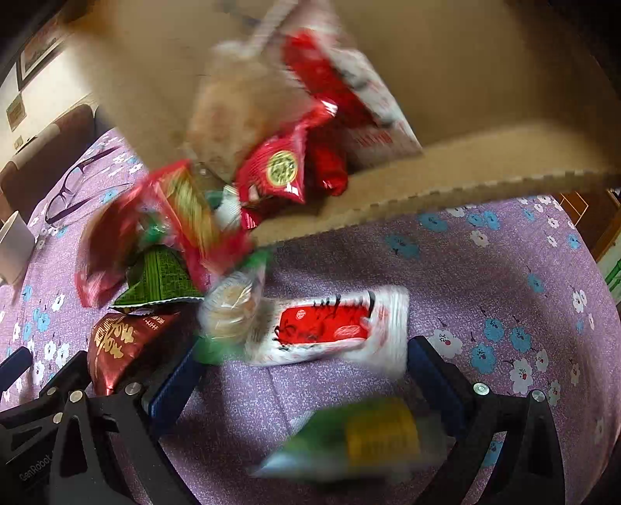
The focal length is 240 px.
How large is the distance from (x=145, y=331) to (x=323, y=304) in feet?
0.285

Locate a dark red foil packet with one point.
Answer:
[116,342]

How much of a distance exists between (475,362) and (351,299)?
84 millimetres

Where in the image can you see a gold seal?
(280, 171)

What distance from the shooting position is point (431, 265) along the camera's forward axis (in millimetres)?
142

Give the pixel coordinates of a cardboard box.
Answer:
(465, 175)

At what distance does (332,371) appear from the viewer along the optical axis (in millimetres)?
105

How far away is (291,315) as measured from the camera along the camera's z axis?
0.109 m

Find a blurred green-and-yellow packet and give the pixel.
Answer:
(360, 439)

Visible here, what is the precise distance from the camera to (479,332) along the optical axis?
11.2 cm

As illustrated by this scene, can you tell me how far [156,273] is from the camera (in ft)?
0.328

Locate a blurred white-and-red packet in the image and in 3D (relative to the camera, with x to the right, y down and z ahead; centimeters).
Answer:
[326,330], at (0.9, 2.7, 10.2)

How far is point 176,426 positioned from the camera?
8.5cm

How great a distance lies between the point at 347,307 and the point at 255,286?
1.67 inches

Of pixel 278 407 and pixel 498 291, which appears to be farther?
pixel 498 291

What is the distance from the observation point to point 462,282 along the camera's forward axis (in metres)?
0.134

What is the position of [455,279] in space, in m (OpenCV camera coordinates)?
(0.098, 0.007, 0.136)

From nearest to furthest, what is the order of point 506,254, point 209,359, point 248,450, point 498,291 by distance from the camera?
point 248,450, point 209,359, point 498,291, point 506,254

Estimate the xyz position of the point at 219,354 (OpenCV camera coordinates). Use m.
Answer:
(-0.042, 0.041, 0.104)

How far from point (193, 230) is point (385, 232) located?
122 mm

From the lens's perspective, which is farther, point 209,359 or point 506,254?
point 506,254

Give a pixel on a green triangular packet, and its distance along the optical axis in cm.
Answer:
(159, 280), 9.9 cm

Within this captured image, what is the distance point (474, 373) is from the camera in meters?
0.098
